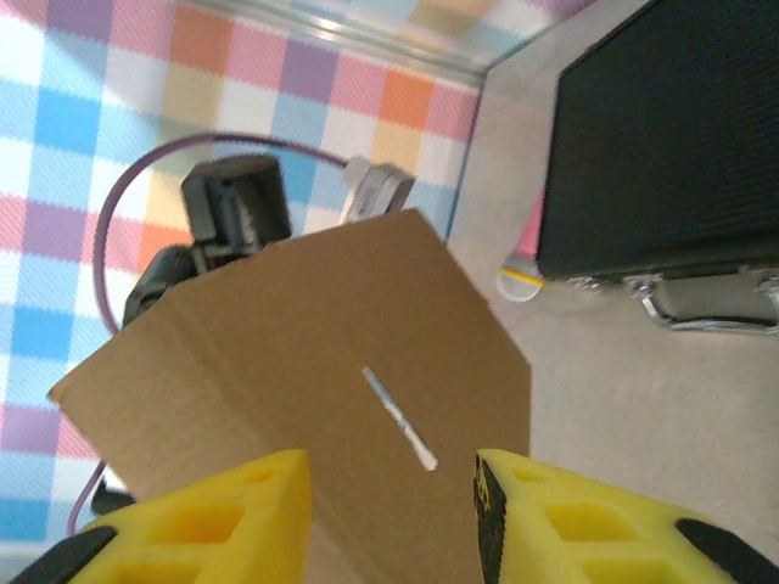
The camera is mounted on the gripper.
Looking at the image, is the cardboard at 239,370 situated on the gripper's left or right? left
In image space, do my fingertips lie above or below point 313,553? above
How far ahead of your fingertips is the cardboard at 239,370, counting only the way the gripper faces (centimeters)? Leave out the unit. 2.8
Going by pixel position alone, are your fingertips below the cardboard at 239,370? yes
